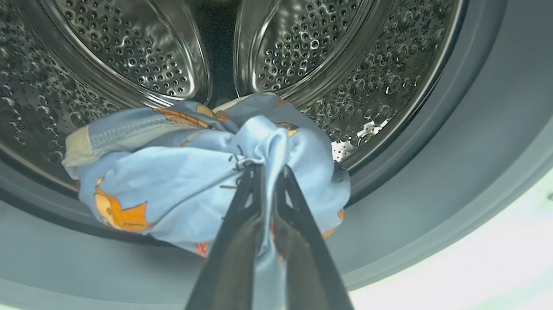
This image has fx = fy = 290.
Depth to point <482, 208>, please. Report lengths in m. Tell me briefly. Depth: 0.150 m.
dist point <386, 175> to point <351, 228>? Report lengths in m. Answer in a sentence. I'd say 0.045 m.
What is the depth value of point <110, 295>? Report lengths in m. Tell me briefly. 0.210 m, roughly.
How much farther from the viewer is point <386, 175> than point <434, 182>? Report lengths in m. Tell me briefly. 0.029 m farther.
